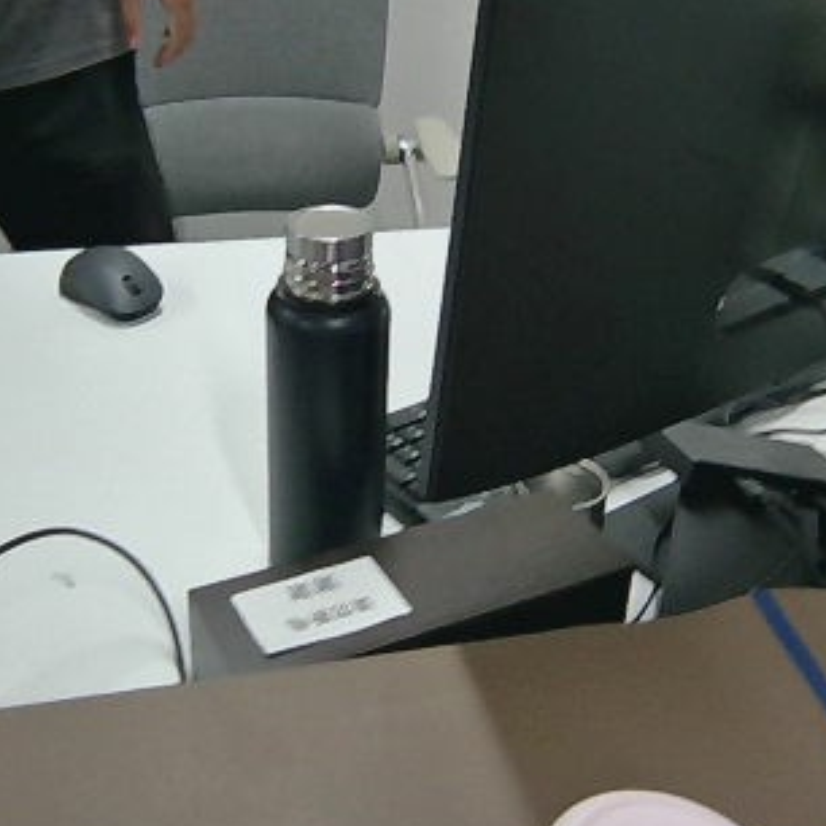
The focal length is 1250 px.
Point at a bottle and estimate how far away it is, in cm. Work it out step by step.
Pixel: (327, 341)
Edges: (268, 384), (384, 384)
Span in pixels = 384 - 268 = 116 px
Real span ≈ 6.5 cm
Distance = focal length × real span / span in pixels = 1250 × 6.5 / 116 = 70.0 cm
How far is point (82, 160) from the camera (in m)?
1.297
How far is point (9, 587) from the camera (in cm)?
74.0
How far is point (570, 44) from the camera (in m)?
0.501
